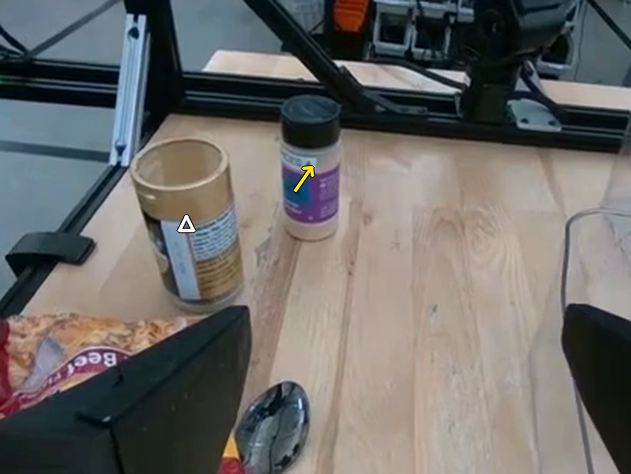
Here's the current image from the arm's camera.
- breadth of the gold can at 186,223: 5.3 centimetres
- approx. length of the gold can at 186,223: 11.2 centimetres
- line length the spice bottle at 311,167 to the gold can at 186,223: 10.9 centimetres
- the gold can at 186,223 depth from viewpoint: 29.7 centimetres
